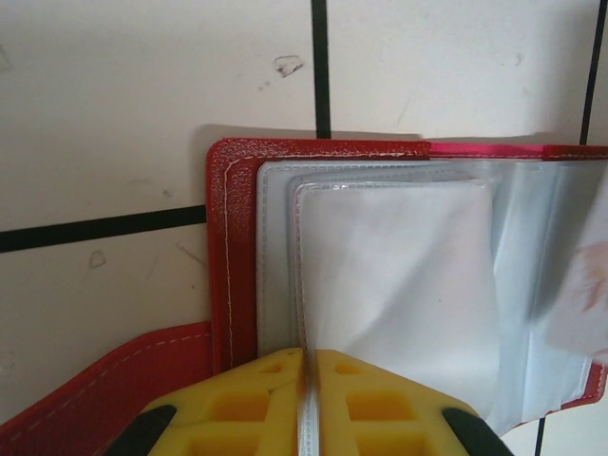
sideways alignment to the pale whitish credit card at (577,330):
9 centimetres right
